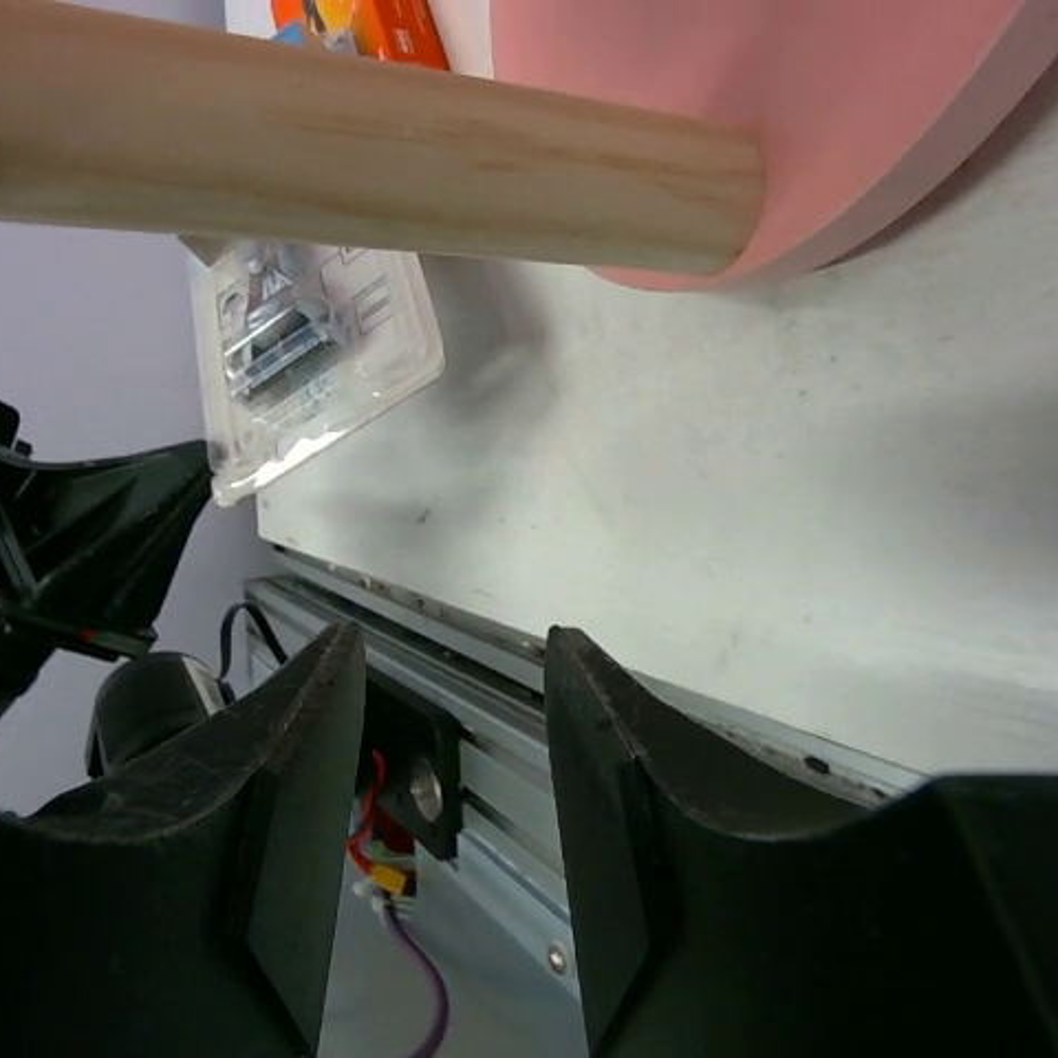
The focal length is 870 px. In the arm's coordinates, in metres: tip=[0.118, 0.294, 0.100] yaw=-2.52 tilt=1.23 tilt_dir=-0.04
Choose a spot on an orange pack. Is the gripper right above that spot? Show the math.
Orange pack: pixel (395, 31)
Going straight down, the gripper lands at: (852, 568)
Gap right in the image ~ -0.223 m
Gap up in the image ~ 0.160 m
Image right, in the arm's axes = (cos(yaw), sin(yaw)) = (cos(-2.52), sin(-2.52)) = (-0.813, -0.582)
Image up, in the arm's axes = (-sin(yaw), cos(yaw)) = (0.582, -0.813)
Move = gap right * image right + gap up * image up = -0.223 * (-0.813, -0.582) + 0.160 * (0.582, -0.813) = (0.274, 0.000) m
New position = tip + move = (0.118, 0.294) + (0.274, 0.000) = (0.392, 0.294) m
Length of the move = sqrt(0.274**2 + 0.000**2) = 0.274 m
Lined up (within 0.02 m)? 0.274 >= 0.02, so no
